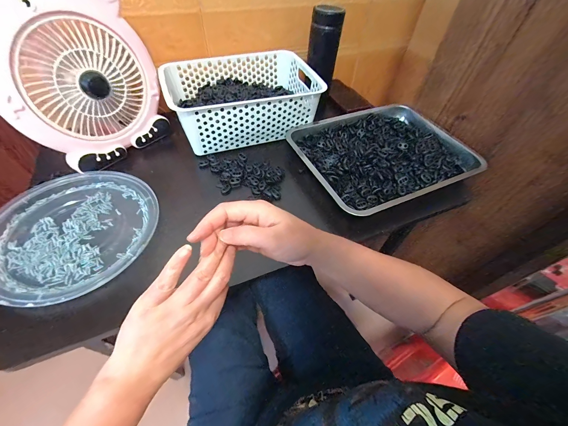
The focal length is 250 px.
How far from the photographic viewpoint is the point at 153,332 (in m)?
0.209

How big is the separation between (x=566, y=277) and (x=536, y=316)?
40.6cm

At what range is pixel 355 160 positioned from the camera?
1.655 feet

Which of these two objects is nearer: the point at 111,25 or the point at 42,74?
the point at 42,74

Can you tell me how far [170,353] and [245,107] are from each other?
415 mm

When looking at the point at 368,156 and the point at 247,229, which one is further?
the point at 368,156

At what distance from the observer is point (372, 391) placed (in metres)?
0.245

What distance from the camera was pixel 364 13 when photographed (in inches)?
29.66

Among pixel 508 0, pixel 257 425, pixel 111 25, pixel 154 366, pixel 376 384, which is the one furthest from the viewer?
pixel 508 0

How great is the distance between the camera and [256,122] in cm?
50.7

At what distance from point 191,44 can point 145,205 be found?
1.399ft

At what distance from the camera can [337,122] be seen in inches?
23.38

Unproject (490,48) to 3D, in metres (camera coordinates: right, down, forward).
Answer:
(0.405, -0.322, 0.484)

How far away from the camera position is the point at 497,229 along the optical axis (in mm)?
763

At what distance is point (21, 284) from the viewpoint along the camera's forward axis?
13.19 inches

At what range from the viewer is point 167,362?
0.709ft

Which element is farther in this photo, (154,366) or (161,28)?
(161,28)

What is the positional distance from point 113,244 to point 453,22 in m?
0.872

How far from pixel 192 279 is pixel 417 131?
621 mm

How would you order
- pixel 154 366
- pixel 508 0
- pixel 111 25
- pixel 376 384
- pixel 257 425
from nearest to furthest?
pixel 154 366 < pixel 376 384 < pixel 257 425 < pixel 111 25 < pixel 508 0

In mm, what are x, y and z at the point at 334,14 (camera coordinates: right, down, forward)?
(110, -435, 541)

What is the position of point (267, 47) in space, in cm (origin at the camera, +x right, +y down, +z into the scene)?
(-4.4, -42.8, 63.8)

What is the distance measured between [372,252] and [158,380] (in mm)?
250
